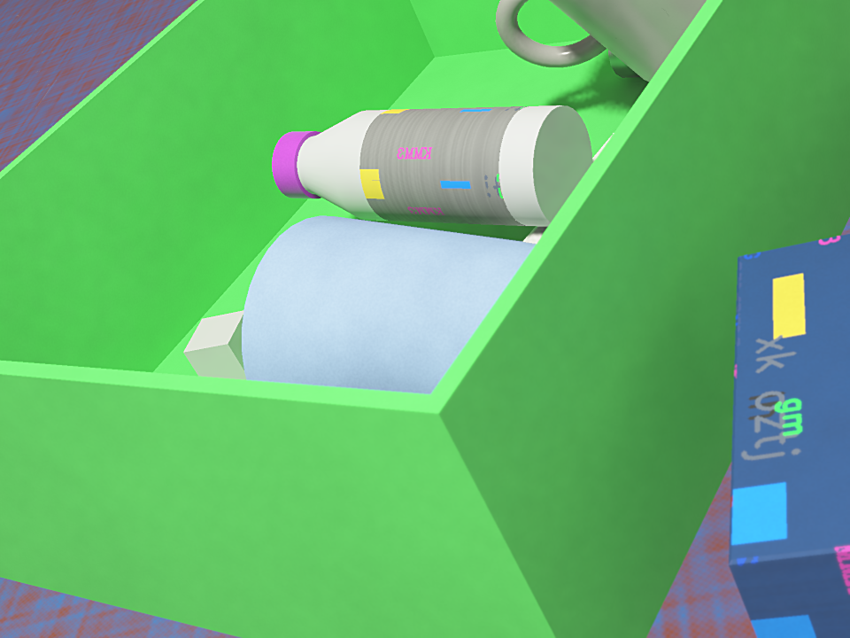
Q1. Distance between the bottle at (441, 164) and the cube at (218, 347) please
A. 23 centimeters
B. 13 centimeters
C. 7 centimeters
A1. B

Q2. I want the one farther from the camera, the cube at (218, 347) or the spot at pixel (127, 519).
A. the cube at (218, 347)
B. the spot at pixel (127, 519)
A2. A

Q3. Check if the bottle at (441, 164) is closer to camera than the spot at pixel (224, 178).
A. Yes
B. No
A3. A

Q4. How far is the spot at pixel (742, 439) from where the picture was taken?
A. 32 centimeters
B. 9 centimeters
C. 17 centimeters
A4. A

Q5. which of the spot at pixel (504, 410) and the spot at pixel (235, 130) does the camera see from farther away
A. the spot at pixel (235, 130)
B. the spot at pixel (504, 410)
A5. A

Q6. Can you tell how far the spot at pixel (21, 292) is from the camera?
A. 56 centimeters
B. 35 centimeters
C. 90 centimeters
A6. A

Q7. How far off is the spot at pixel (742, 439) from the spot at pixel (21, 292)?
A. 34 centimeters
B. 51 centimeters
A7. A

